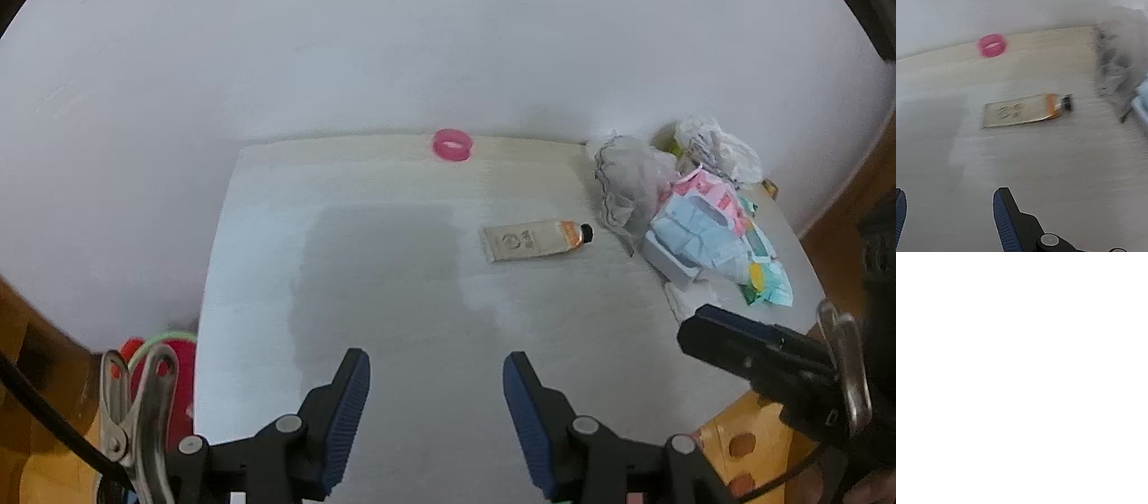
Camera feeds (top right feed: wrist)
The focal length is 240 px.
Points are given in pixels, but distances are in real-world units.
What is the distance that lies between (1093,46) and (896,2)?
0.310 meters

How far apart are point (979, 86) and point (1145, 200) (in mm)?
248

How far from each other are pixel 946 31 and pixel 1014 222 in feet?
1.207

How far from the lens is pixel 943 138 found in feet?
0.950

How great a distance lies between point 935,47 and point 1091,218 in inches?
14.32

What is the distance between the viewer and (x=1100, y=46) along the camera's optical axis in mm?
301

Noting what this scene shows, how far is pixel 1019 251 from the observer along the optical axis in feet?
0.254

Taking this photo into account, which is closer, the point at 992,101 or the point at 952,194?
the point at 952,194

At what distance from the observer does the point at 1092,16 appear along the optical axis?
362 mm

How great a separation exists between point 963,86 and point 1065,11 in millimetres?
203

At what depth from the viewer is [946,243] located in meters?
0.221

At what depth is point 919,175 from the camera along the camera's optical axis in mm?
267

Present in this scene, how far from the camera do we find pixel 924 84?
347mm

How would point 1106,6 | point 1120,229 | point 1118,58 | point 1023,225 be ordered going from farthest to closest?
point 1106,6, point 1118,58, point 1120,229, point 1023,225

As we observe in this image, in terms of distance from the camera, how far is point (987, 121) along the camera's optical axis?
0.293 m

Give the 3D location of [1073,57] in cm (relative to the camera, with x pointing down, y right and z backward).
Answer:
(-9.1, 7.4, -32.5)

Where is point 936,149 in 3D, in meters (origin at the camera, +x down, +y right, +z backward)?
(0.029, -0.103, -0.283)

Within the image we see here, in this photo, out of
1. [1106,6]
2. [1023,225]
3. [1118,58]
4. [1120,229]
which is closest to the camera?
[1023,225]

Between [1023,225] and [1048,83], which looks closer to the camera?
[1023,225]

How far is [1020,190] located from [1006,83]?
145 millimetres

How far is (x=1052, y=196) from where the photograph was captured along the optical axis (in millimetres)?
235

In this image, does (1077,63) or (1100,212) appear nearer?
(1100,212)

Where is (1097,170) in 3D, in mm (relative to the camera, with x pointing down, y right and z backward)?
(44, 80, -242)
